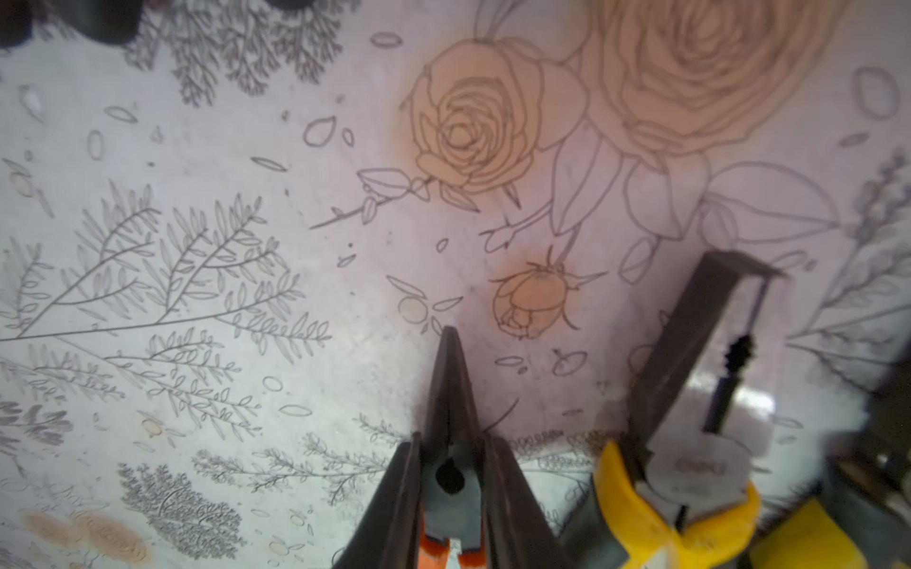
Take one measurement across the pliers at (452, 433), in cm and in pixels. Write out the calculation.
Physical size: about 6.0 cm
Opposite edges: (452, 327), (452, 538)
Apparent size = 538 - 327 = 211 px
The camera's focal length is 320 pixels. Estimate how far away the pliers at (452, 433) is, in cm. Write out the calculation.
Depth = focal length * physical size / apparent size = 320 * 6.0 / 211 = 9.1 cm
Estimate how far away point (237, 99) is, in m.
0.069
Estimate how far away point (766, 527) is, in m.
0.096
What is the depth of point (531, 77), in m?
0.061
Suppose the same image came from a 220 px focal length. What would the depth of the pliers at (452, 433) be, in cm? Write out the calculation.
Depth = focal length * physical size / apparent size = 220 * 6.0 / 211 = 6.3 cm
